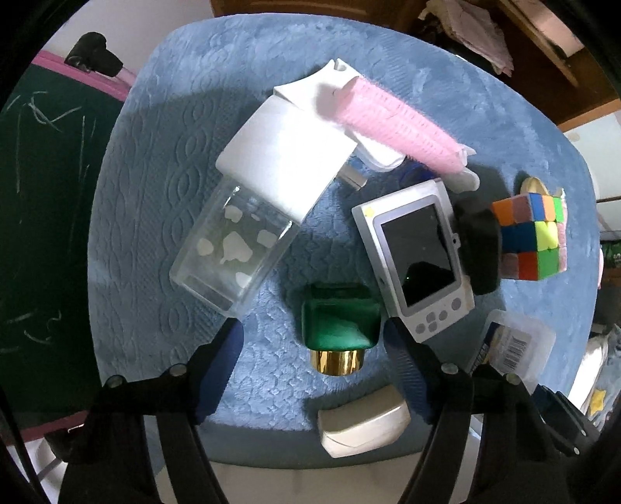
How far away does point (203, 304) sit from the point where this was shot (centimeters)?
Somewhere near 13.3 cm.

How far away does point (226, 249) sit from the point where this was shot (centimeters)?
Somewhere near 13.3 cm.

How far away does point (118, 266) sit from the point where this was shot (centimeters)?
Somewhere near 12.7 cm.

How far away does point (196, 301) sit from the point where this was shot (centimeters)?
Somewhere near 13.2 cm.

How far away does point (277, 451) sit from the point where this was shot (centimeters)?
Somewhere near 13.7 cm.

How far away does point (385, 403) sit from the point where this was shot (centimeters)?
Somewhere near 12.5 cm.

